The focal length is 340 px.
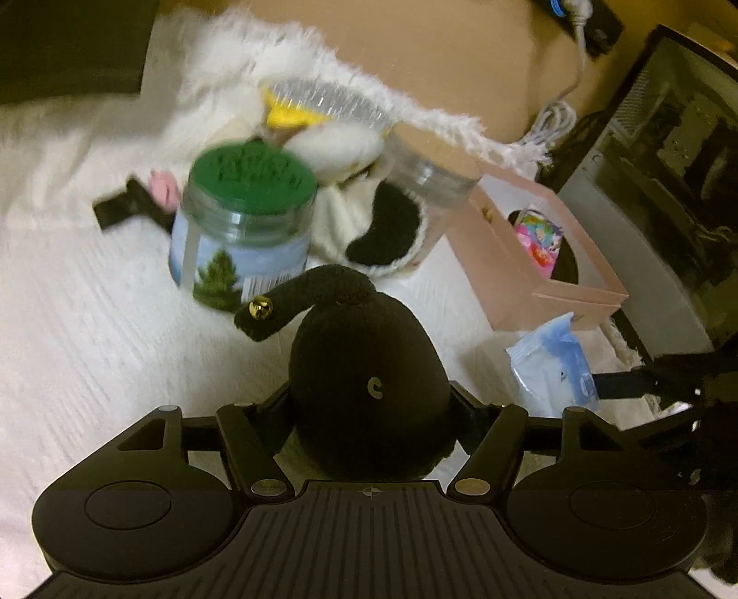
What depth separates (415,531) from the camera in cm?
5.0

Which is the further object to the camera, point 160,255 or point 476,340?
point 476,340

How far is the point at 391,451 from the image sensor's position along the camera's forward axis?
10.9 cm

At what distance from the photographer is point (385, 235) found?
210mm

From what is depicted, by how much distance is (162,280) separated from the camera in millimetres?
197

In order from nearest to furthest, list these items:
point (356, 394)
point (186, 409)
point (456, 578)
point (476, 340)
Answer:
point (456, 578) < point (356, 394) < point (186, 409) < point (476, 340)

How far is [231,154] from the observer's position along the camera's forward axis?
0.17m

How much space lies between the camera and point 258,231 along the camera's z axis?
163 mm

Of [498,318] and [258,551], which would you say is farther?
[498,318]

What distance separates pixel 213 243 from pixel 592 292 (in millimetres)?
348

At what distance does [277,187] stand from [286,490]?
151 millimetres

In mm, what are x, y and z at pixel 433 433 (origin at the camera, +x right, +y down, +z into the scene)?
(22, 44, 114)

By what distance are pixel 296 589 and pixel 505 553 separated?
3.3 cm

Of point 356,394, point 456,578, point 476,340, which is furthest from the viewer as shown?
point 476,340

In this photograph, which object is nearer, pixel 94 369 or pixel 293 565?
pixel 293 565

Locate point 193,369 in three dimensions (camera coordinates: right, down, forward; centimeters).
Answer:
(-10.2, 3.5, 17.7)

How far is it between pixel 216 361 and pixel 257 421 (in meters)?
0.10

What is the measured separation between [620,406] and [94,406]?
0.53m

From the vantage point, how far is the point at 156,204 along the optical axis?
0.22 meters

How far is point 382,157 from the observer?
8.79 inches

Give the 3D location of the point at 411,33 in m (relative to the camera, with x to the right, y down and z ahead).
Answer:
(0.042, -0.288, 0.270)

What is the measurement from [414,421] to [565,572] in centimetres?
8.0

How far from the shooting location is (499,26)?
0.27 m
